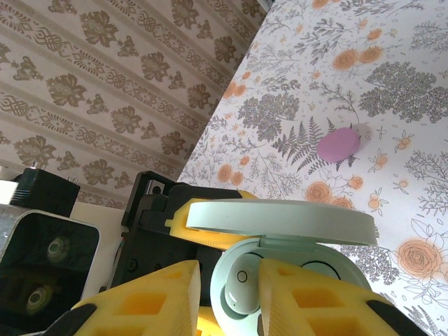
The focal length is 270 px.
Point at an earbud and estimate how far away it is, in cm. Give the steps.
Pixel: (241, 285)
Edge pixels: (241, 313), (244, 254)
Apparent size = √((244 − 241)² + (313 − 254)²) = 59 px
Real size ≈ 2.1 cm
Depth = focal length × real size / apparent size = 270 × 2.1 / 59 = 9.6 cm
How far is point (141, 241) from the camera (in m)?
0.143
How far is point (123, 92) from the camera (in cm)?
61.6
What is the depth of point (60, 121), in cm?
56.7
